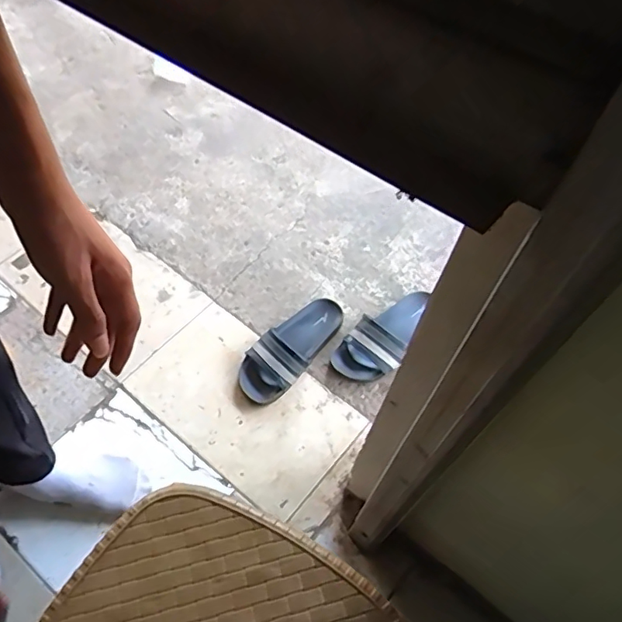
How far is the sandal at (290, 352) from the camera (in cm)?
103.9
